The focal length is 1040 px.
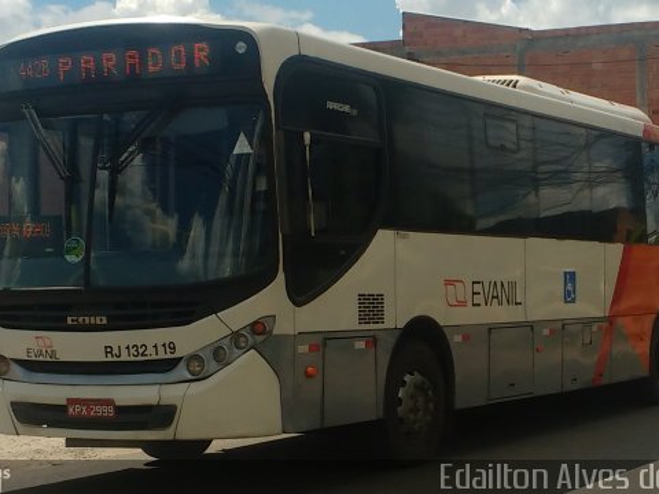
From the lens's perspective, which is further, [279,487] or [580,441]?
[580,441]

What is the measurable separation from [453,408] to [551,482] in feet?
3.98

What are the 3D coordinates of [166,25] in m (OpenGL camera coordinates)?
(-1.13, 1.54, -7.25)

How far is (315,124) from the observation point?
7441 millimetres

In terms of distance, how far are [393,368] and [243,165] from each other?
2.14 meters

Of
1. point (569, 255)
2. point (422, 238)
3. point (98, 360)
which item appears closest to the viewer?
point (98, 360)

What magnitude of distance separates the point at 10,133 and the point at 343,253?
2.57 meters

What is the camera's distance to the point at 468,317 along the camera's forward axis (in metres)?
9.06

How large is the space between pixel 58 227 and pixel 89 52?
1255 millimetres

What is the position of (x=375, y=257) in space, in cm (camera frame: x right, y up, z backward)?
(35, -8, -795)

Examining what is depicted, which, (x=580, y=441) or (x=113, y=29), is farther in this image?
(x=580, y=441)

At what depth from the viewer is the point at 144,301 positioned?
6.88 metres

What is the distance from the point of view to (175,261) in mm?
6897

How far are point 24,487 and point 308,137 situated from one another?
353 cm

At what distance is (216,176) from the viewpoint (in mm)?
6962

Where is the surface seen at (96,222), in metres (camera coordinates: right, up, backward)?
(-1.58, 0.16, -7.10)

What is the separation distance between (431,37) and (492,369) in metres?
29.2

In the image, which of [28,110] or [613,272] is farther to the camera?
[613,272]

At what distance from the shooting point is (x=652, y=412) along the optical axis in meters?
12.0

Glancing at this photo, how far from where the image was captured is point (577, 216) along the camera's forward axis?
10.9m

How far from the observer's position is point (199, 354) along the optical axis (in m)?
6.78

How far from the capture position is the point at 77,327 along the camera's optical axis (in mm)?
7031

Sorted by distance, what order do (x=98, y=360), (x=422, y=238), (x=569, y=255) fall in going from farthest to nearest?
(x=569, y=255) → (x=422, y=238) → (x=98, y=360)
